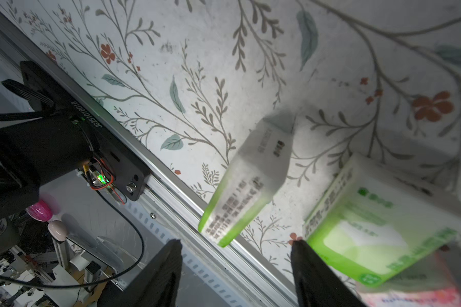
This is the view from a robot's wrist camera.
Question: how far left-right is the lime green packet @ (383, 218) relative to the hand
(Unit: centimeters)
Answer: right by 7.5 cm

